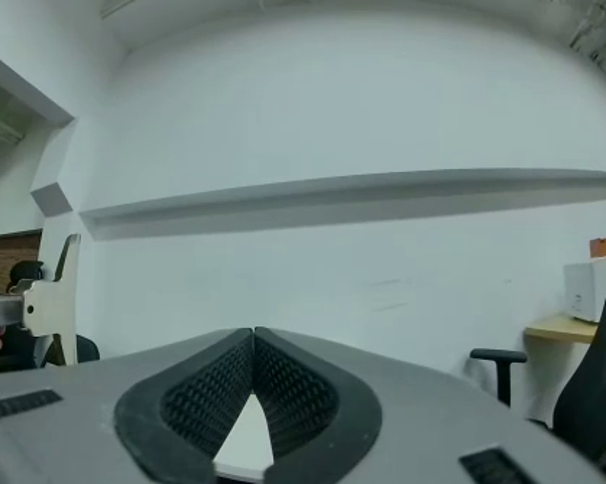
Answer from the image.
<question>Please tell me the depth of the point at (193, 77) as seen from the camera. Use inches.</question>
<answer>39.6 inches</answer>
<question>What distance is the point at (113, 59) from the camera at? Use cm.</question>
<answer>104.2 centimetres</answer>
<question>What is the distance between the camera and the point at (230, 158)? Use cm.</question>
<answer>86.8 centimetres</answer>
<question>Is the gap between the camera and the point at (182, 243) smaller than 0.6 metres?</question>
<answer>no</answer>
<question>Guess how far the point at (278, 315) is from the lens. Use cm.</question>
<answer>90.4 centimetres</answer>
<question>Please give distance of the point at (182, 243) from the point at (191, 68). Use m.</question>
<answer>1.150 metres</answer>
